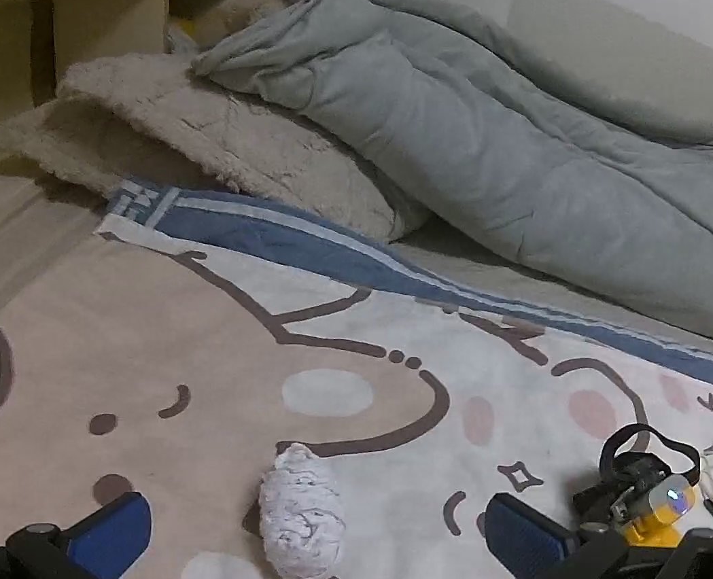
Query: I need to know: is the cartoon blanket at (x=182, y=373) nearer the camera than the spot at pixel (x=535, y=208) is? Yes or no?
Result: yes
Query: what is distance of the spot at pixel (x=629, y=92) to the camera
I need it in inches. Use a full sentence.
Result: The range from the camera to the spot at pixel (x=629, y=92) is 30.3 in.
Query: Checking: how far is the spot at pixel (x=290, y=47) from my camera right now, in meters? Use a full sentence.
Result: The spot at pixel (x=290, y=47) lies at roughly 0.458 m from the camera.
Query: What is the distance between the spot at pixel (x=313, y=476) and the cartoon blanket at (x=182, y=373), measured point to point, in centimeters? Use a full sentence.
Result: The estimated distance from the cartoon blanket at (x=182, y=373) to the spot at pixel (x=313, y=476) is 13.9 cm.
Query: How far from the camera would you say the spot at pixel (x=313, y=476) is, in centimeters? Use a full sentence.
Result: Seen from the camera, the spot at pixel (x=313, y=476) lies at a depth of 25.7 cm.
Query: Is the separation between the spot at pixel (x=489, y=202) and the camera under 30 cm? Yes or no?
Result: no
